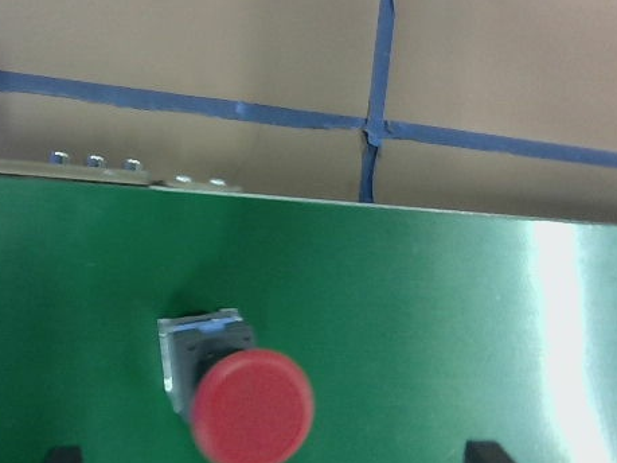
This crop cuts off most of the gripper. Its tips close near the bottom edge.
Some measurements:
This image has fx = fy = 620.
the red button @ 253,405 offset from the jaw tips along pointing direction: 4.8 cm
